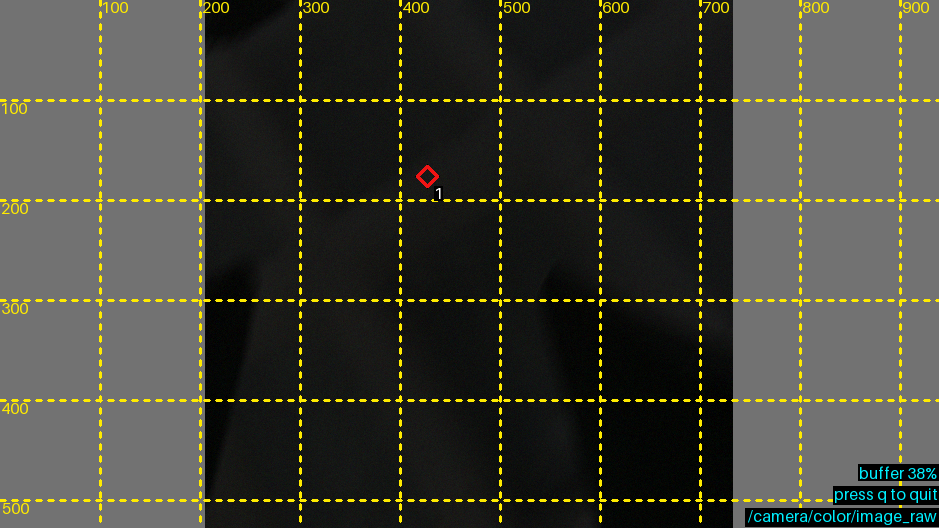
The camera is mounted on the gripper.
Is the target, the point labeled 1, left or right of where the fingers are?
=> right
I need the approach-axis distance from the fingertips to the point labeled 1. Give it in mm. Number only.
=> 92
